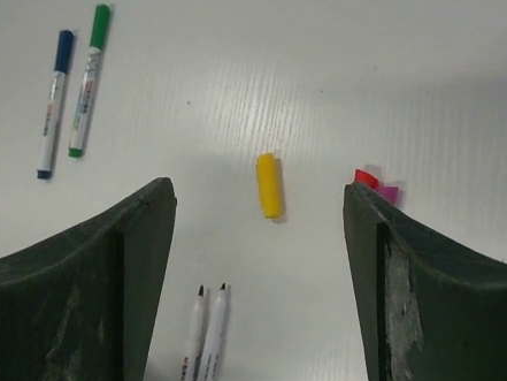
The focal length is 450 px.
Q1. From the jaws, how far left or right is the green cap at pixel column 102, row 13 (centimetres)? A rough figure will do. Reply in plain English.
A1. For the fingers to line up with the green cap at pixel column 102, row 13, the hand should shift 16 centimetres left.

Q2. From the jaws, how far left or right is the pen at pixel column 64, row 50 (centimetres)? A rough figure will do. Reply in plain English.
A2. For the fingers to line up with the pen at pixel column 64, row 50, the hand should shift 20 centimetres left.

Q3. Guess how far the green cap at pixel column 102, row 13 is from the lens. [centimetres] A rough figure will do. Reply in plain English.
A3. The distance between the lens and the green cap at pixel column 102, row 13 is 41 centimetres.

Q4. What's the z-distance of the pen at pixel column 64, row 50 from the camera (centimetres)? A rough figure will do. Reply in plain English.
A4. From where the picture was taken, the pen at pixel column 64, row 50 is about 42 centimetres away.

